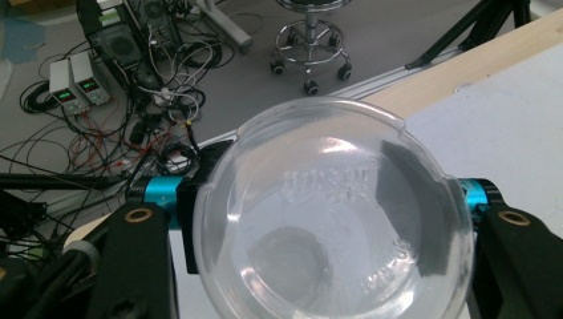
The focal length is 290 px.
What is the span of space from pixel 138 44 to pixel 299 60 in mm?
715

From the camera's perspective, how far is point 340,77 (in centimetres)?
136.2

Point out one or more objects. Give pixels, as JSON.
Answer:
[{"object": "top cup", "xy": [332, 193]}]

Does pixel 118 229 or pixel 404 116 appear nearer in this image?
pixel 118 229

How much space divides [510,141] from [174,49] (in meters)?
1.480

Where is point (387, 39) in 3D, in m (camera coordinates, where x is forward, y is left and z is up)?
(1.499, -0.551, 0.629)

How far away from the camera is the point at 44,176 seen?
97.7 centimetres

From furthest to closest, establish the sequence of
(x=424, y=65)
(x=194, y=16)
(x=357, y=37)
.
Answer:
(x=194, y=16)
(x=357, y=37)
(x=424, y=65)

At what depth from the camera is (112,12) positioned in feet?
3.673

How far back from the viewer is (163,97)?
1330mm

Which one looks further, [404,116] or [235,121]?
[235,121]

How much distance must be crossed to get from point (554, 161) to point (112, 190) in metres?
1.288

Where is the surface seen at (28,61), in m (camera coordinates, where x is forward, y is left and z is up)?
(1.586, 1.403, 0.542)

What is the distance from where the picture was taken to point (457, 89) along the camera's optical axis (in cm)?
48.2

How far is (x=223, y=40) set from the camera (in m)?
1.567

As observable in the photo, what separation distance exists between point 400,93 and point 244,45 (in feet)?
3.848

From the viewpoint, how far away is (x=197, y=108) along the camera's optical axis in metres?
1.328

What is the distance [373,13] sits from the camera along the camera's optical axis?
1611mm
